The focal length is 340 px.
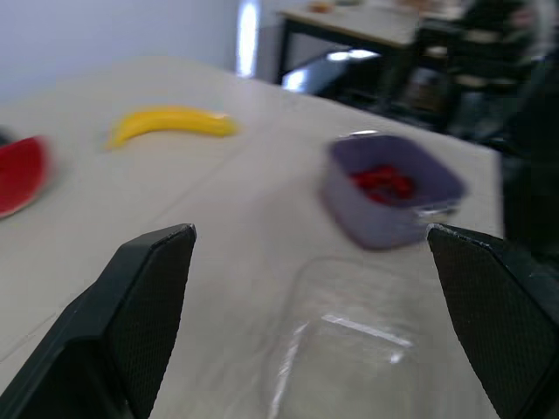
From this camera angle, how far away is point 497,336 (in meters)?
0.07

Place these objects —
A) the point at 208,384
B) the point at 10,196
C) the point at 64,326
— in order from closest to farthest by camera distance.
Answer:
the point at 64,326, the point at 208,384, the point at 10,196

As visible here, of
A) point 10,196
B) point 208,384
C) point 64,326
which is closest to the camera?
point 64,326

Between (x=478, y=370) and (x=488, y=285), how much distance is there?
0.02 metres

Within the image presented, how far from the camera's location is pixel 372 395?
278 mm

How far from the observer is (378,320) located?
0.33 metres

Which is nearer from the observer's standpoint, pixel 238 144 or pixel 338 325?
pixel 338 325

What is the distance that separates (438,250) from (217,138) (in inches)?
19.31

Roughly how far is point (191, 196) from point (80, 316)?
1.258ft

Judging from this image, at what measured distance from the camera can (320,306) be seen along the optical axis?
1.087ft

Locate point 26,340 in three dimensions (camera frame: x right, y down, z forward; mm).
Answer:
(-203, 104, 271)

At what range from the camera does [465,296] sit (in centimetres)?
8.2

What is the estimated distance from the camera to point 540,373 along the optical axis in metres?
0.06

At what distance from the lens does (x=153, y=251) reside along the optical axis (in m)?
0.07

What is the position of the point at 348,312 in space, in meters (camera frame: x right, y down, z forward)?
(0.066, 0.098, 0.333)

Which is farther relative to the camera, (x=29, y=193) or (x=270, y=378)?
(x=29, y=193)

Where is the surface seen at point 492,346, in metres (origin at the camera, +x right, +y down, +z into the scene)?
(0.045, 0.028, 0.071)

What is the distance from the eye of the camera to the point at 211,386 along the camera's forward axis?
26.1 centimetres

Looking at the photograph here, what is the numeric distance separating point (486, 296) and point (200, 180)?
41.8 cm

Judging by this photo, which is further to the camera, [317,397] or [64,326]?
[317,397]

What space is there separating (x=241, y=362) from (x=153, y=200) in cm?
23.0

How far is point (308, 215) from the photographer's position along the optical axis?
0.43 meters

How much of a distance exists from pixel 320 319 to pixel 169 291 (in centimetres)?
26.5
